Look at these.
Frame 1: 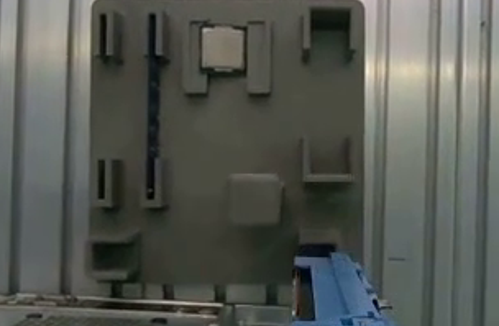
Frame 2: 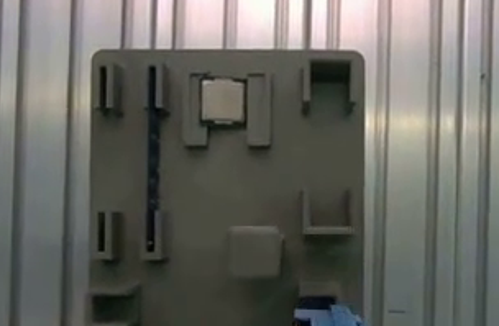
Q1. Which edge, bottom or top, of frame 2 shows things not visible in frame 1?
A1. top

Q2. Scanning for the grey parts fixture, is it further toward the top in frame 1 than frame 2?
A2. yes

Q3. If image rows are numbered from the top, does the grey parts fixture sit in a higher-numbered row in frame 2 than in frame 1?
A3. yes

